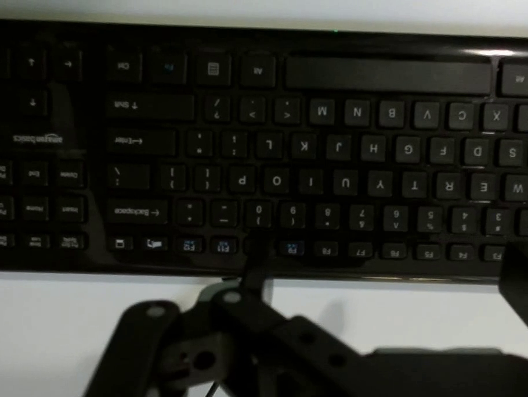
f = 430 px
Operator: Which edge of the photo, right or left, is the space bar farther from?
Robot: left
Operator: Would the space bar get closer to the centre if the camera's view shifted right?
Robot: yes
